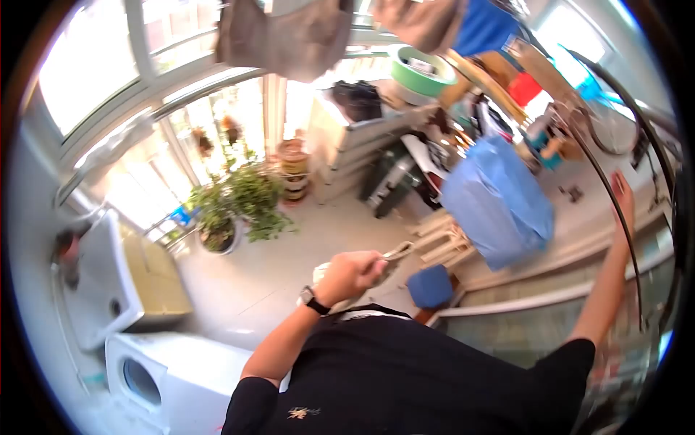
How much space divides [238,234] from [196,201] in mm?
348

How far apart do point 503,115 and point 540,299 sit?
56.02 inches

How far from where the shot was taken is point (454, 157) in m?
1.56

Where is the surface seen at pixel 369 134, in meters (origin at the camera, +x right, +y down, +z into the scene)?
(0.109, -0.447, 1.120)

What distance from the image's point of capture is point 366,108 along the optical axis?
3.101 feet

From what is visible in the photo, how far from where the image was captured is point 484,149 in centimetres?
107.0

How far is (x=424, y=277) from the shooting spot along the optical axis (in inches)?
54.98

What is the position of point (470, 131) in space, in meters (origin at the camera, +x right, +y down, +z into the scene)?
(0.874, -0.626, 1.347)

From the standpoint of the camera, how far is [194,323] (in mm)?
1040

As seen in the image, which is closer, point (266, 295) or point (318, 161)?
point (318, 161)

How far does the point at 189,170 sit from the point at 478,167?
5.166 ft

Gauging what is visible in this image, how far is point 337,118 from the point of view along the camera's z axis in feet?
3.14

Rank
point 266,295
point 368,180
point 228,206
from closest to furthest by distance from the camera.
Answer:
1. point 228,206
2. point 266,295
3. point 368,180

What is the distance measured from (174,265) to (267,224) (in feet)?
2.48

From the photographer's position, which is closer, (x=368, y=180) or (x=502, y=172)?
(x=502, y=172)

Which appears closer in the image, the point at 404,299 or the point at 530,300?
the point at 530,300

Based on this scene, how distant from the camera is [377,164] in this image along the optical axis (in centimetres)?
149.7

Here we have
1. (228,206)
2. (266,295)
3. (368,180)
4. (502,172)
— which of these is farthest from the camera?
(368,180)

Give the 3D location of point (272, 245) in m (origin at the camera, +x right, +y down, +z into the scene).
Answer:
(-0.543, 0.187, 1.511)

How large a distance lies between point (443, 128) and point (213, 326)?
7.314 ft

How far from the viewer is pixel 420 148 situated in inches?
48.90

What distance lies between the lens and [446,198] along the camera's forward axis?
1.26 meters

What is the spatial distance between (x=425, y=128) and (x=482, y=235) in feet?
3.20
